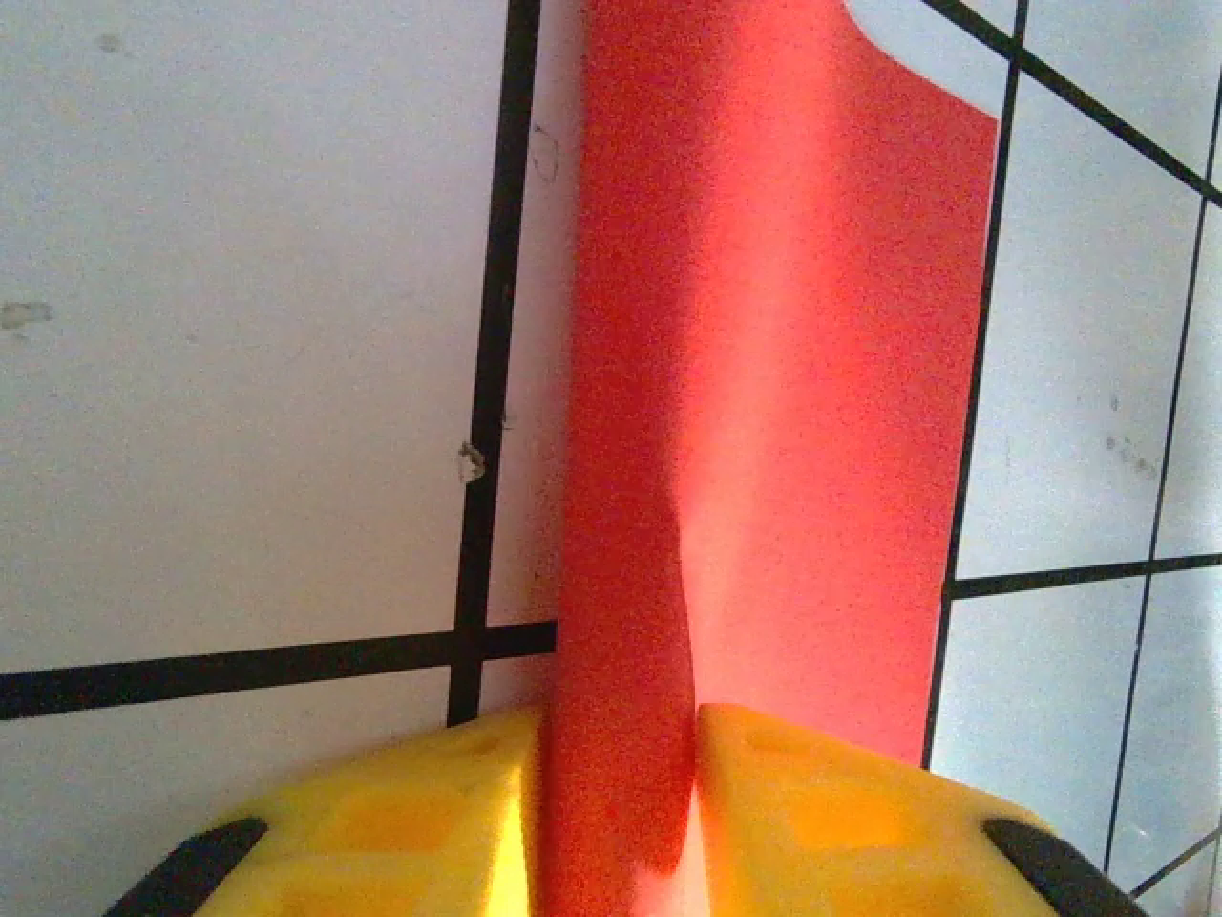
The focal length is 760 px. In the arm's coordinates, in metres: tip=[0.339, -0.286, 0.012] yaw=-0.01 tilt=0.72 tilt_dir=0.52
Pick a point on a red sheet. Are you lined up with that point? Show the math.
Red sheet: pixel (787, 190)
Spot straight below the gripper: (618, 738)
Gap right in the image ≈ 0.029 m
Gap up in the image ≈ 0.070 m
Image right, in the arm's axes = (cos(yaw), sin(yaw)) = (cos(-0.01), sin(-0.01)) = (1.000, -0.010)
Image up, in the arm's axes = (-sin(yaw), cos(yaw)) = (0.010, 1.000)
Move = gap right · image right + gap up · image up = 0.029 · (1.000, -0.010) + 0.070 · (0.010, 1.000) = (0.030, 0.070) m
Goal = tip + move = (0.339, -0.286) + (0.030, 0.070) = (0.369, -0.216) m
Distance to move = √(0.030² + 0.070²) = 0.076 m
Lined up (within 0.02 m)? 0.076 ≥ 0.02, so no
